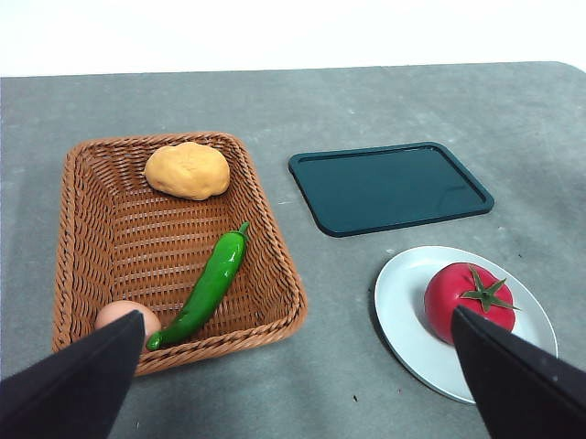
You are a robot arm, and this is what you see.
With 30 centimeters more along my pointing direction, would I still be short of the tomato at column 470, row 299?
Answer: Nope.
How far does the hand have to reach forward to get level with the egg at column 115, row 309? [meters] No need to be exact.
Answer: 0.19 meters.
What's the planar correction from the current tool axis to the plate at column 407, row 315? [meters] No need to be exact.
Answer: 0.11 meters to the right and 0.18 meters down.
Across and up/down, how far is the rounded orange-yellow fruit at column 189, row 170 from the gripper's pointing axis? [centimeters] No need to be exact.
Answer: 12 centimeters to the left and 4 centimeters down.
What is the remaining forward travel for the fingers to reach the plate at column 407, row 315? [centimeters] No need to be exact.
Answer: 27 centimeters.
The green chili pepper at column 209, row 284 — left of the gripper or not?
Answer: Yep.
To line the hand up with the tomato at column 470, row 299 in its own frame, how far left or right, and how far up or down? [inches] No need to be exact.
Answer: 6 inches to the right and 5 inches down.
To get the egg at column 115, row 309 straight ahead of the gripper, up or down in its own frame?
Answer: Down.
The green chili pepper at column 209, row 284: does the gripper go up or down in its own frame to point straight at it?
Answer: Down.
